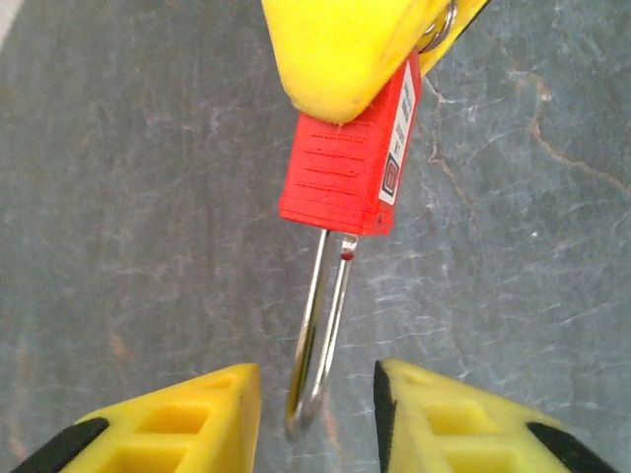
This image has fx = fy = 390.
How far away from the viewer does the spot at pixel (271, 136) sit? about 317mm
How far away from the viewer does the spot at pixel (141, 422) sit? about 68mm
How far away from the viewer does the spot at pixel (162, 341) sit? about 292mm
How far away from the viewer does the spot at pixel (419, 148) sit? about 273mm
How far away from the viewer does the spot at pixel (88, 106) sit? about 406mm
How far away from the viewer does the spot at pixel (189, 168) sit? about 334mm
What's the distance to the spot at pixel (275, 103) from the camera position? about 326mm
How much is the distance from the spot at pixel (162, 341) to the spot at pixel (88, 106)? about 274mm
